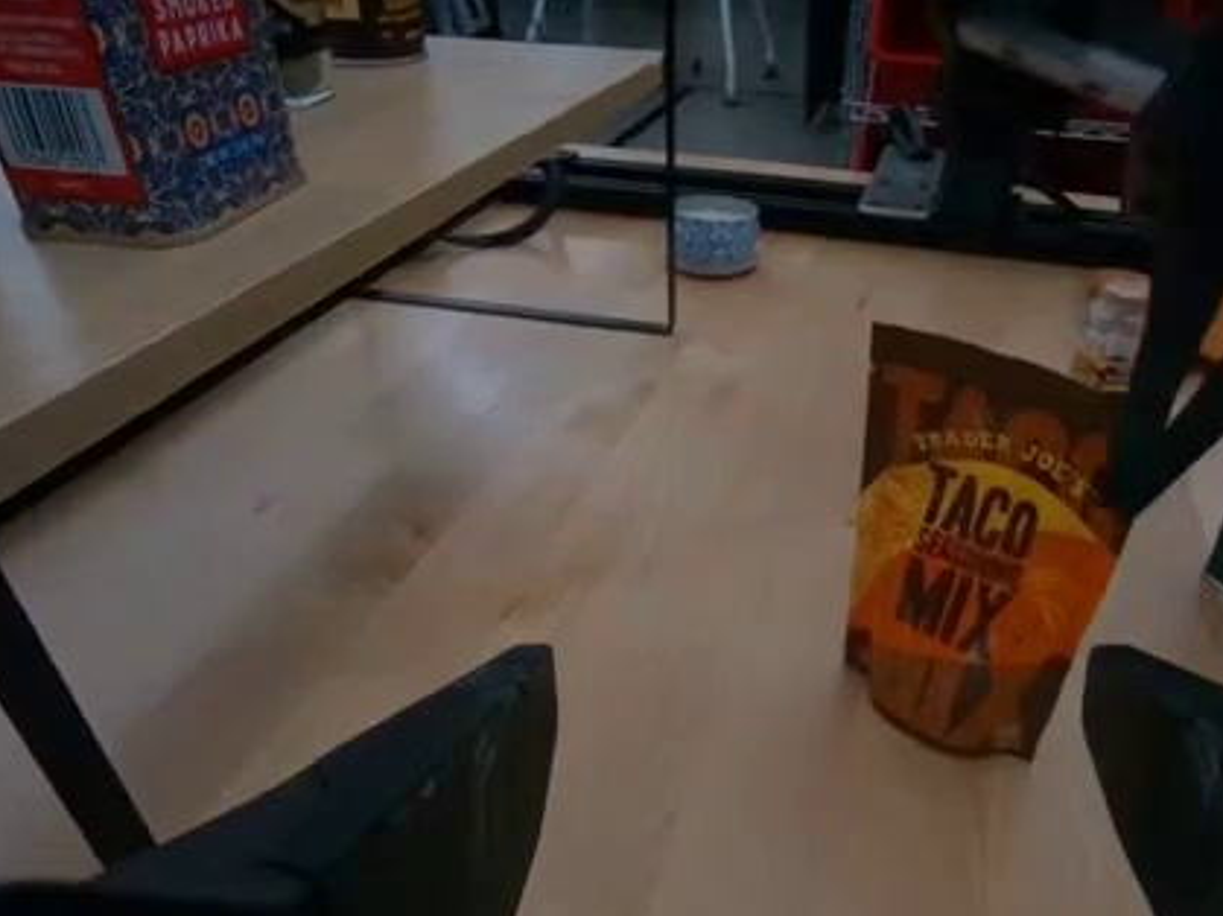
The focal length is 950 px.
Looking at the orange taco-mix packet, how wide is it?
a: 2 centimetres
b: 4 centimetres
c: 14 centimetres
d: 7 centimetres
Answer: d
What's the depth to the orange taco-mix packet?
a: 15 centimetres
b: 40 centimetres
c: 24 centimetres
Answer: c
